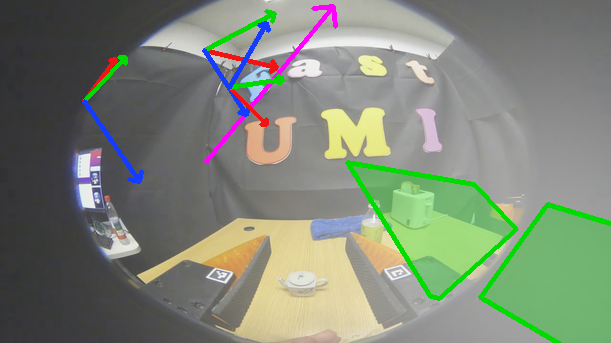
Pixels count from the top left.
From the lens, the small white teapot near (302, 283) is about 21.4 cm away.
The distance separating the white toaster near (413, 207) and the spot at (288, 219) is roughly 60.3 cm.
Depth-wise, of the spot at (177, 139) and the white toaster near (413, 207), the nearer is the white toaster near (413, 207).
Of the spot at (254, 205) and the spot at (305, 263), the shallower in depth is the spot at (305, 263).
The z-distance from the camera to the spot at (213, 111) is 83.1 cm.
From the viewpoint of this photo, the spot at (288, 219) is 77.5 cm away.
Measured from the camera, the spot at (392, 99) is 67.7 cm away.
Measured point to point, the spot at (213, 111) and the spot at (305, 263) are 111.3 cm apart.
